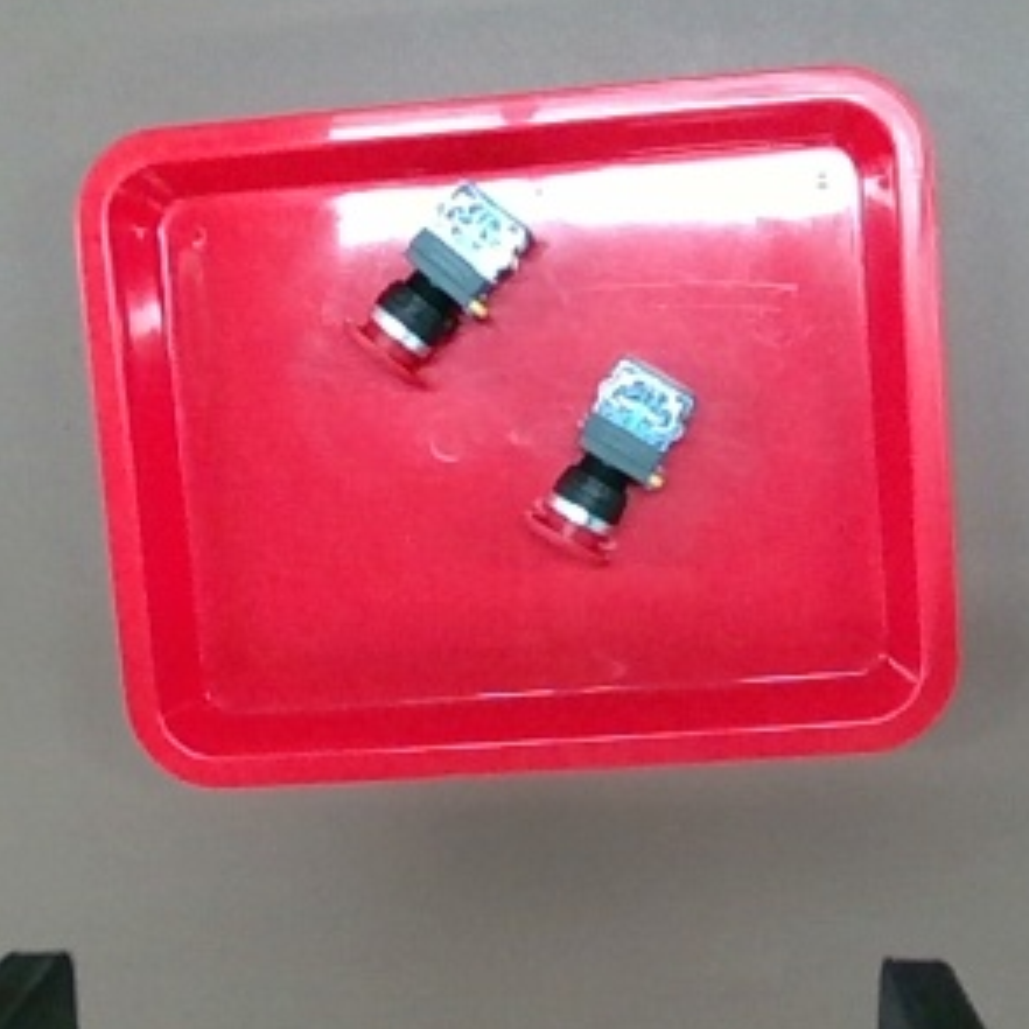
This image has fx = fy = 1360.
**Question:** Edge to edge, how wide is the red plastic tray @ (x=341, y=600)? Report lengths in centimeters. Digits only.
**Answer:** 33.1

